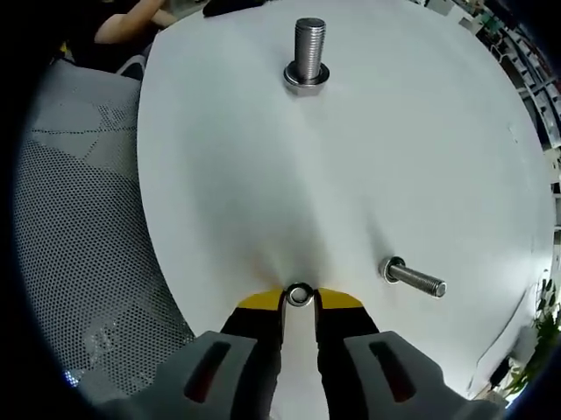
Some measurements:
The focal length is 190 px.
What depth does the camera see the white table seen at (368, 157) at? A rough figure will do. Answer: 5 inches
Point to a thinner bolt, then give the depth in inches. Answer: (414, 279), 3 inches
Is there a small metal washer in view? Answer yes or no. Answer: yes
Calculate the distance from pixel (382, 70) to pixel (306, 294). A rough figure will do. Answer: 9 inches
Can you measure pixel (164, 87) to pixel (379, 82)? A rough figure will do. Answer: 9 inches
